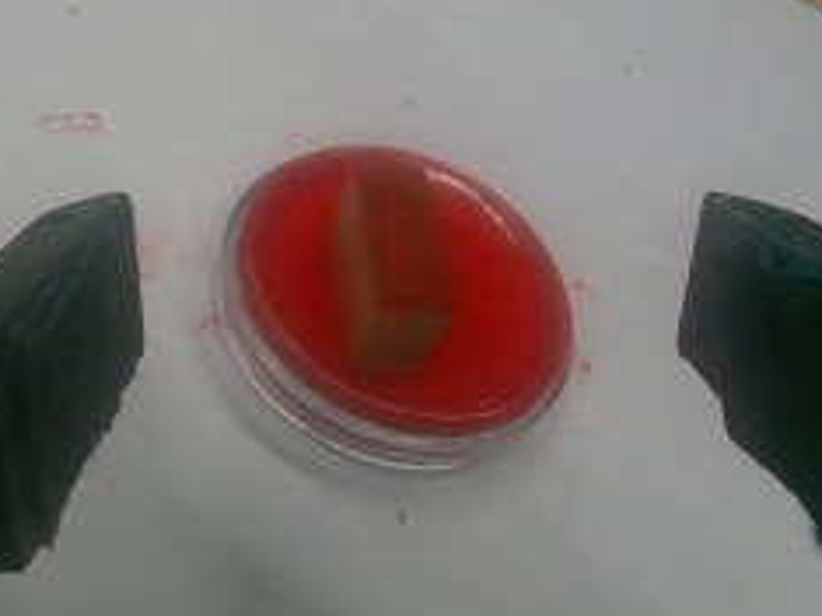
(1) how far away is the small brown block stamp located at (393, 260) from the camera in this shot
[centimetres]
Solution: The distance from the camera to the small brown block stamp located at (393, 260) is 13.7 cm.
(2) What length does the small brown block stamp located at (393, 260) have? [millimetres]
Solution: The object referred to as the small brown block stamp located at (393, 260) is roughly 40 mm long.
